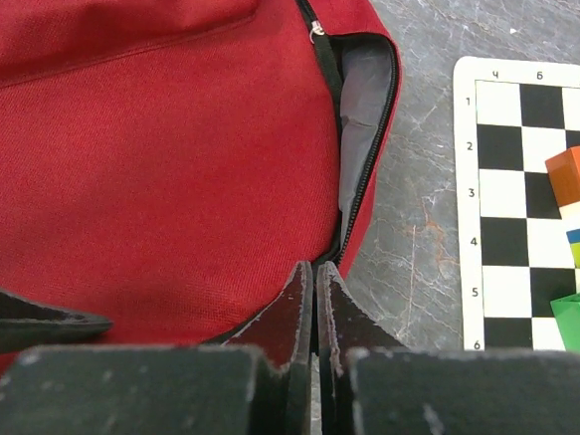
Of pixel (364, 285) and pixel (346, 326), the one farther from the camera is pixel (364, 285).
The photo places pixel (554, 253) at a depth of 31.0 centimeters.
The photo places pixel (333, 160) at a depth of 23.0 centimeters.
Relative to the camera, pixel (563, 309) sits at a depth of 28.9 centimeters.
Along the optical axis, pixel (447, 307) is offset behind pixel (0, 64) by 7.8 centimeters.
